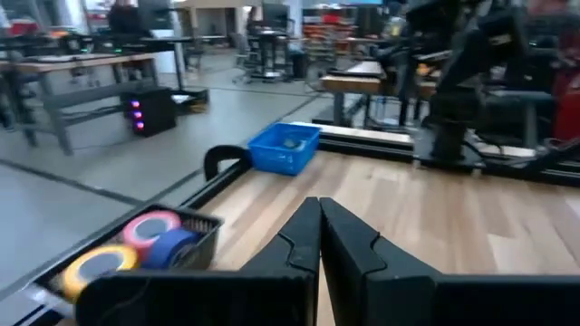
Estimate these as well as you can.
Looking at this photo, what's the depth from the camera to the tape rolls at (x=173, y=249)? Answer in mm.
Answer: 297 millimeters.
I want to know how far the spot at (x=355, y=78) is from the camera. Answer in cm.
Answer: 177.6 centimeters.
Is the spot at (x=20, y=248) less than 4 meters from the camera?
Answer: Yes.
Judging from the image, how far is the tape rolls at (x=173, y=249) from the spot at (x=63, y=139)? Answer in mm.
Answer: 3393 millimeters.
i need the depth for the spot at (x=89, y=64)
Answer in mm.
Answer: 2666 millimeters.
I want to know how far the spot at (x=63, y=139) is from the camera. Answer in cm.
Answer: 289.4 centimeters.
